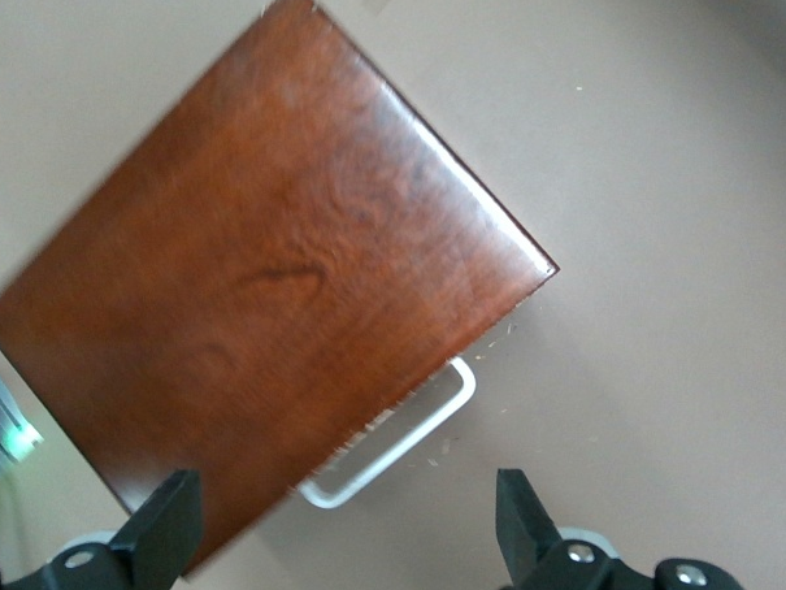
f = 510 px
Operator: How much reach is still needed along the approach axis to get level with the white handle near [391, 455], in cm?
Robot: Approximately 37.0 centimetres.
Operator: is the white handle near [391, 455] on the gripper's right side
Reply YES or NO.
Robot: YES
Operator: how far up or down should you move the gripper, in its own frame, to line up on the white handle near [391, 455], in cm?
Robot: 14.9 centimetres down.
